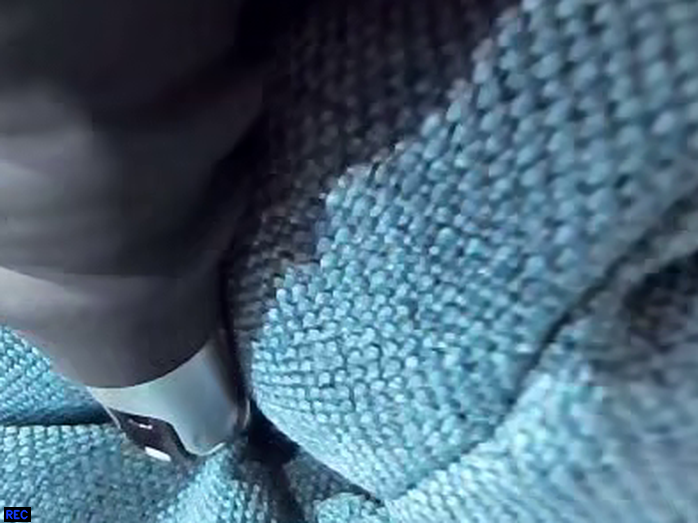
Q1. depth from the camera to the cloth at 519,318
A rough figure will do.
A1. 6 cm

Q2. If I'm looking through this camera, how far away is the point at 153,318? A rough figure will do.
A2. 6 cm

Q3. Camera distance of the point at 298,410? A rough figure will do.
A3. 6 cm

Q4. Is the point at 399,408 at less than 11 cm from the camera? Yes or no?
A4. yes

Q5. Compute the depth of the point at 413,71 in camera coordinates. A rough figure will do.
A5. 6 cm

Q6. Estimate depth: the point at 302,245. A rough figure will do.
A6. 6 cm

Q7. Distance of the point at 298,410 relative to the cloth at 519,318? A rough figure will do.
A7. 3 cm

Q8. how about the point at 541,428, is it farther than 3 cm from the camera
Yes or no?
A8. yes

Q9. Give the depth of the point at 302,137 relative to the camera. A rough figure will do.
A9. 6 cm

